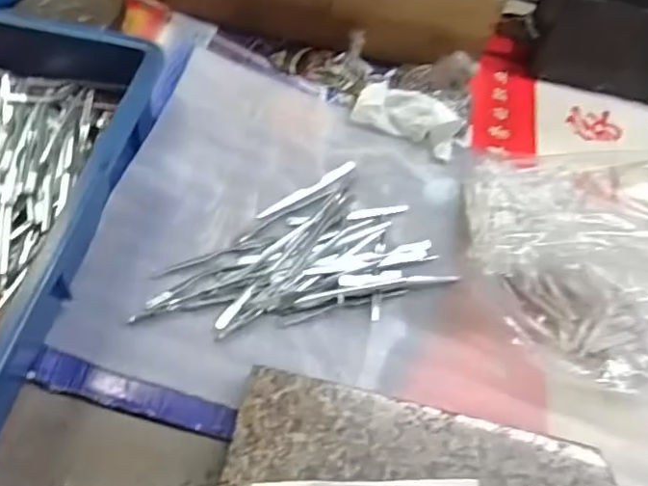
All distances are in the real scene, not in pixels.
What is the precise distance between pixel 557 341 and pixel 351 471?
0.196 meters

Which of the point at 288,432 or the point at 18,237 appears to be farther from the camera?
the point at 18,237

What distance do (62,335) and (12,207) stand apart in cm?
10.8

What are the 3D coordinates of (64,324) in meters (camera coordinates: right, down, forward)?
(-0.184, 0.057, 0.383)

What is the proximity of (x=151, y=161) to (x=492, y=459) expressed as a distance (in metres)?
0.341

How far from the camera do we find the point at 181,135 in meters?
0.489

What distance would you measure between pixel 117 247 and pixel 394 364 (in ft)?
0.744

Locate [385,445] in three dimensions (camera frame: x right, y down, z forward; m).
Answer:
(0.036, 0.122, 0.348)

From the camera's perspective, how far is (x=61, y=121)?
459 millimetres

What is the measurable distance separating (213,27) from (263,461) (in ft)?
1.507

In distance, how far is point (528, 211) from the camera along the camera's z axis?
0.453m

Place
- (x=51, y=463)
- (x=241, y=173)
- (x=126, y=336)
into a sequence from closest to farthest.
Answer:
(x=51, y=463) → (x=126, y=336) → (x=241, y=173)

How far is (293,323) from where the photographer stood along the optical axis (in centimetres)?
41.2

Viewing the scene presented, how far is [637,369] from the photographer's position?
1.356ft

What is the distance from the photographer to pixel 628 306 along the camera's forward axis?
1.405 ft

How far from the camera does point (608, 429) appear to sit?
1.337 feet

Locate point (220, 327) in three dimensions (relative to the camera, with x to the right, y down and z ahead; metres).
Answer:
(-0.075, 0.060, 0.400)

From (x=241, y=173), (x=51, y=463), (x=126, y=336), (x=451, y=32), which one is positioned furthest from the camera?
(x=451, y=32)

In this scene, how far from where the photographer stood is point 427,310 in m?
0.439

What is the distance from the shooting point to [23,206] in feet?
1.330

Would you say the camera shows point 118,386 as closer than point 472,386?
Yes

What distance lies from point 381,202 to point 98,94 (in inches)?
10.64

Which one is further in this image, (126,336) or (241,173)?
(241,173)
